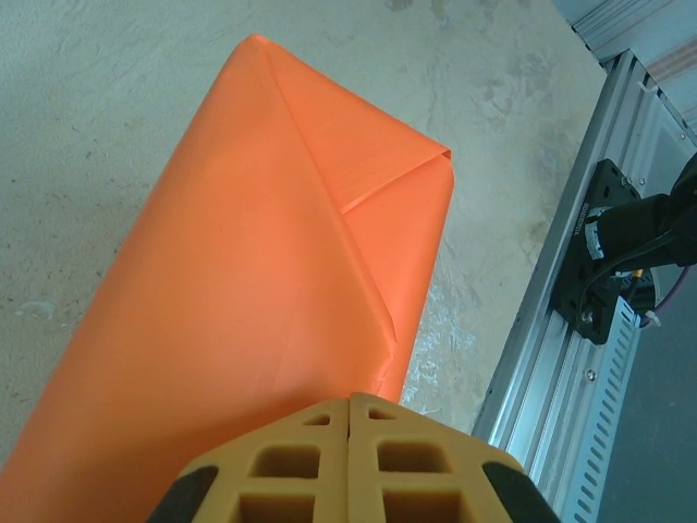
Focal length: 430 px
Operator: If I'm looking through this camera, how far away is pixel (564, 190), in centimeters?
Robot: 41.6
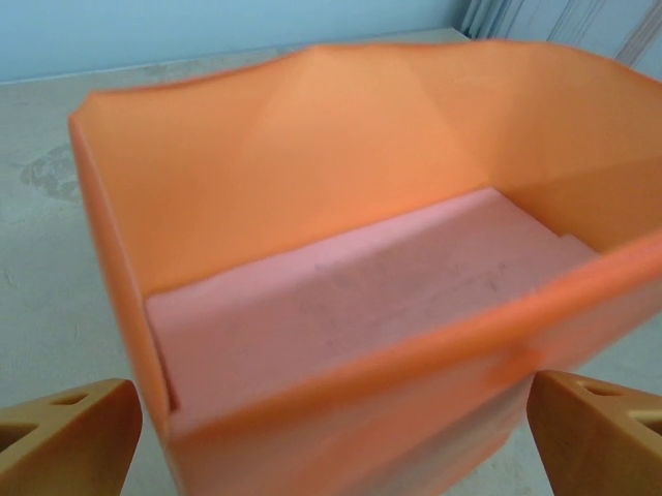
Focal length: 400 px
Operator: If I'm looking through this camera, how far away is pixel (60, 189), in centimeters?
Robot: 32.1
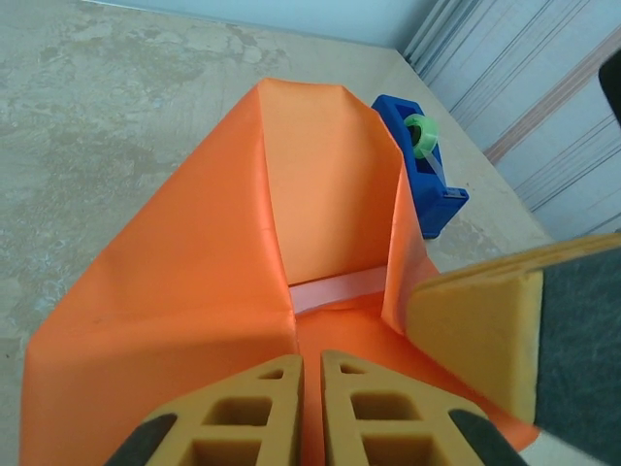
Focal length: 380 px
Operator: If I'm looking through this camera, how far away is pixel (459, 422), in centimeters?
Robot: 6.0
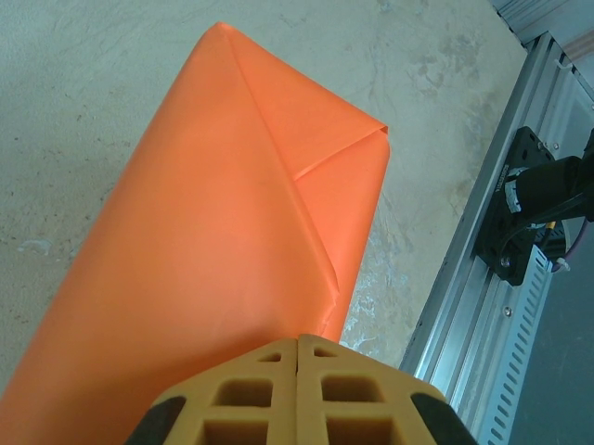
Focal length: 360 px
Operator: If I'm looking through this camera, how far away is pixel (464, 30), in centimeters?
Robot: 43.8
